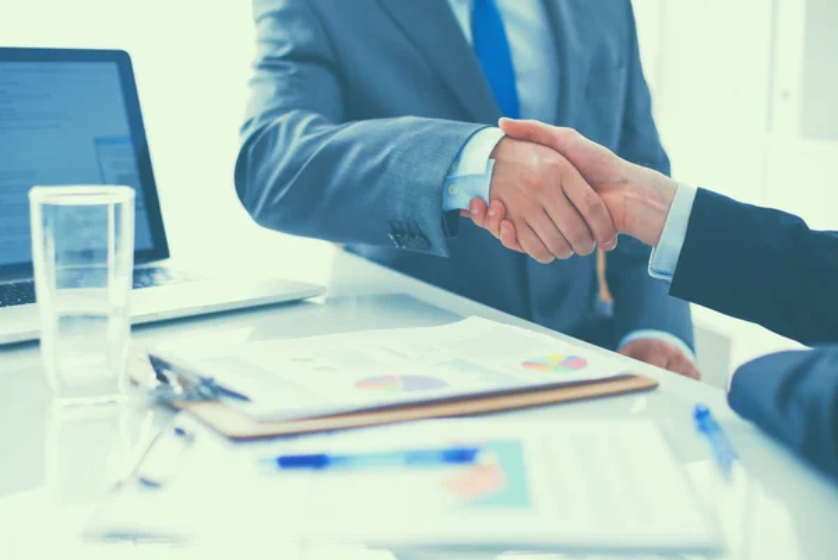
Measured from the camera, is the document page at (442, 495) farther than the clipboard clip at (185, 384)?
No.
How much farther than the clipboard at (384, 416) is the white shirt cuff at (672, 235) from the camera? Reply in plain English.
The front-to-back separation from the clipboard at (384, 416) back to the white shirt cuff at (672, 235) is 32.2 centimetres.
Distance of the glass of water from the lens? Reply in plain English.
From where the picture was taken, the glass of water is about 86.8 centimetres away.
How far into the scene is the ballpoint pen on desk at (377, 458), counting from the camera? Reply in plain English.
The distance between the lens and the ballpoint pen on desk at (377, 458) is 72.4 centimetres.
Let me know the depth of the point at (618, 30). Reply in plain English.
Judging by eye, the point at (618, 30) is 153.4 centimetres from the camera.
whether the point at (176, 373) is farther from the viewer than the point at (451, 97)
No.
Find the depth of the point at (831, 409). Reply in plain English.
The point at (831, 409) lies at roughly 72.9 centimetres from the camera.
